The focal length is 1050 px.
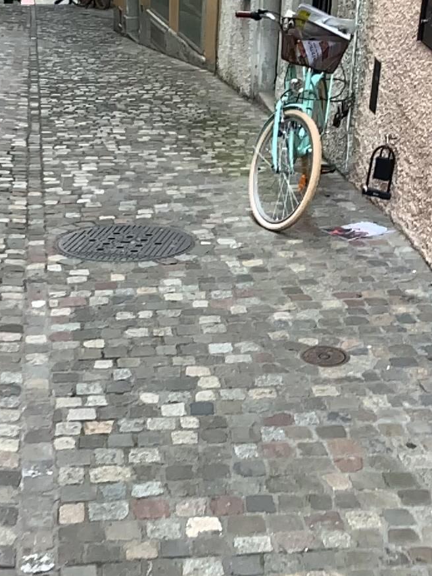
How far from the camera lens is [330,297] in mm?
4469

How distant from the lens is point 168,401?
3.57 meters

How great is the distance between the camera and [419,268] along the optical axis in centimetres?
479

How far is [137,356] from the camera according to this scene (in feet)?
12.8

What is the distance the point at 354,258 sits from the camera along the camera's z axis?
4925mm

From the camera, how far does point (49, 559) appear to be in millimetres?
2674

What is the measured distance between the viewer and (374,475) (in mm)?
3120

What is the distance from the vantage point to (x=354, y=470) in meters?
3.15
